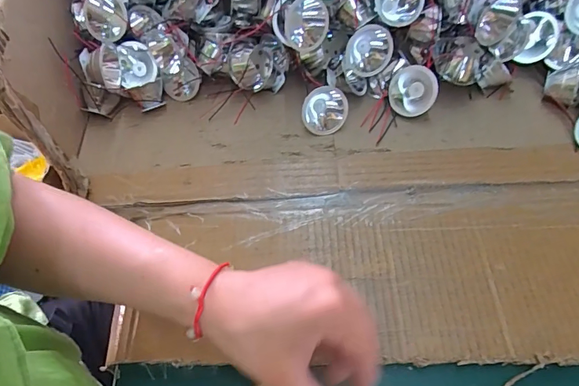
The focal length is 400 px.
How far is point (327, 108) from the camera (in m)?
0.384
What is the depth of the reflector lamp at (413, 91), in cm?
40.0
